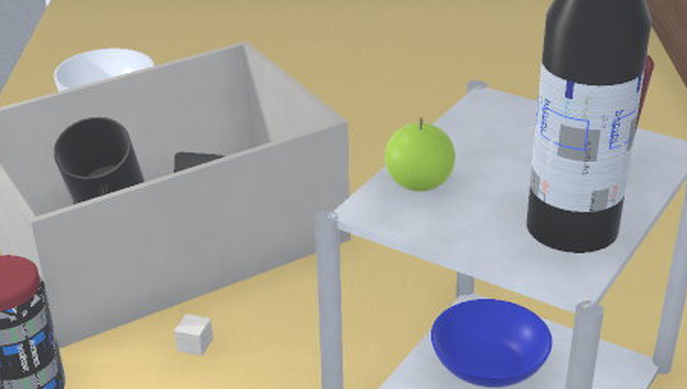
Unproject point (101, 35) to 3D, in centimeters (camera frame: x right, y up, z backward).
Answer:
(-41.8, 27.3, -187.9)

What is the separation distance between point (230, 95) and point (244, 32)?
1.419 feet

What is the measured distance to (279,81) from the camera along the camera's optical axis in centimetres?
138.0

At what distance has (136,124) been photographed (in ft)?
4.638

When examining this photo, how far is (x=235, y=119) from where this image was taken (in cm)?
149.4

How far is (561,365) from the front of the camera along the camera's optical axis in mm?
1147

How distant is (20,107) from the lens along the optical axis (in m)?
1.316

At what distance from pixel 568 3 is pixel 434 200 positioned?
0.228 meters

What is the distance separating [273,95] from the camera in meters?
1.410

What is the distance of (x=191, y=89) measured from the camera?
56.43 inches

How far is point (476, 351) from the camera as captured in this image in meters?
1.162

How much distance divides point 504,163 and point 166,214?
0.402 meters

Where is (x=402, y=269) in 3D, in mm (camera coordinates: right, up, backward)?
(72, -90, -1307)
